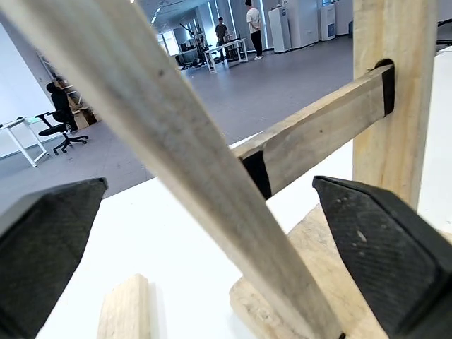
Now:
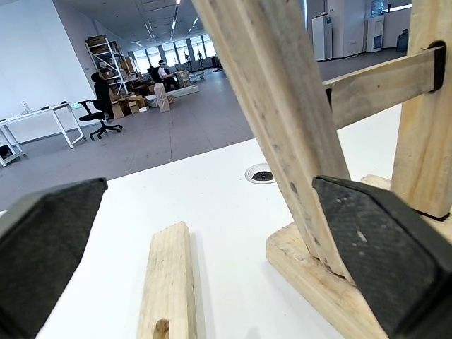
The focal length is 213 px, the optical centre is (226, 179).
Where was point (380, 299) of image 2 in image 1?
on the gripper
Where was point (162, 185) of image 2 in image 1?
[122, 217]
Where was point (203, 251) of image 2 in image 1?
[163, 308]
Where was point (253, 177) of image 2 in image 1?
hidden
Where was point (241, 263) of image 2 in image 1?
[205, 319]
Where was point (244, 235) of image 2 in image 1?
[209, 279]
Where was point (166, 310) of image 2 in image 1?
out of view
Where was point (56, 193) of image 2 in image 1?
on the gripper
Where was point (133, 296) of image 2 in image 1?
out of view
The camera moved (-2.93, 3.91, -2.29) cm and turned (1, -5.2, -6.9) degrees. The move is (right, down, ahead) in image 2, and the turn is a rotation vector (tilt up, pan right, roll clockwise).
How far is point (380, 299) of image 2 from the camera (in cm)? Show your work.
In image 1: it moves with the camera, so can't triangulate
Depth by eye ≈ 6.0 cm
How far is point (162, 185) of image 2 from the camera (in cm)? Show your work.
In image 1: (122, 217)
Lens distortion: small
With the camera's turn undone = (122, 217) rotated by (-1, 5.2, 6.9) degrees = (141, 208)
Disparity in y = 208 - 185 = 23 px
Pixels from centre = 208 - 179 = 29 px
Depth = (focal length · move down - pixels from centre · move ahead) / disparity = (213 · 3.91 - 29 · (-2.29)) / 23 = (832.83 - (-66.41)) / 23 = 899.24 / 23 = 39.1 cm
